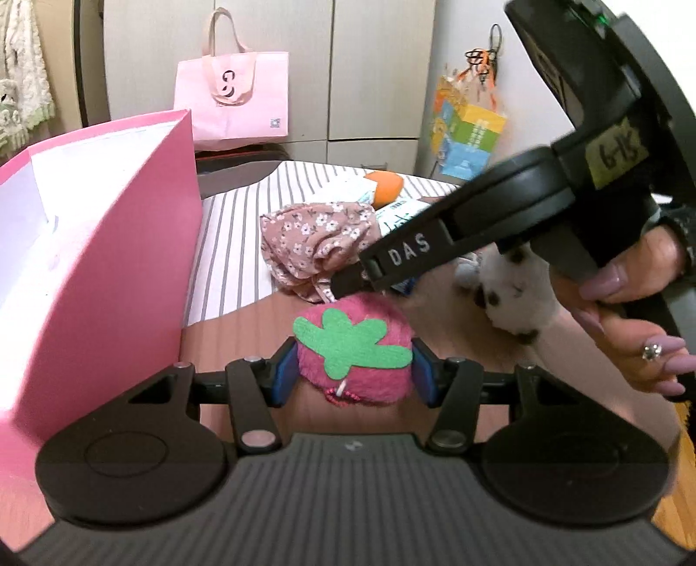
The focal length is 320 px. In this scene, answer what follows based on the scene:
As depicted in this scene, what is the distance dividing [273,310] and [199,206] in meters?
0.146

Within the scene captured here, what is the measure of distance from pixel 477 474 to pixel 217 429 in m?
0.137

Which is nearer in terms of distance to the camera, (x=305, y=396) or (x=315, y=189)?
(x=305, y=396)

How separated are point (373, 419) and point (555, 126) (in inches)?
25.79

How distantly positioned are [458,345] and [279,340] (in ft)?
0.377

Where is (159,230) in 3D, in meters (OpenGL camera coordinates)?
(-0.106, 0.021, -0.156)

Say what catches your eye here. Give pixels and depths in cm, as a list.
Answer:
- pink box (109,261): 9.4 cm
- white plush (509,296): 18.3 cm
- floral cloth (313,244): 17.9 cm
- pink strawberry plush (353,348): 14.0 cm

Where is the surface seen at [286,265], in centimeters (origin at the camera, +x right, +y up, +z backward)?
(-3.9, 0.2, -19.5)

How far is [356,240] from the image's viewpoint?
17.5 centimetres

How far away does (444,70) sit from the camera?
0.880m

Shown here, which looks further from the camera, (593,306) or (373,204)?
(373,204)

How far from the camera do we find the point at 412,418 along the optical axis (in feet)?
0.520

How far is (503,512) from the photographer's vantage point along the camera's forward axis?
0.124 feet

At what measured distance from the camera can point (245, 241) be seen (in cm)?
27.1

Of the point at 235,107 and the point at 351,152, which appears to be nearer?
the point at 235,107

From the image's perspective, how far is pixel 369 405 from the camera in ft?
0.538

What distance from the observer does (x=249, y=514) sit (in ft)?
0.123

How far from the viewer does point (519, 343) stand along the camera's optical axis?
204mm
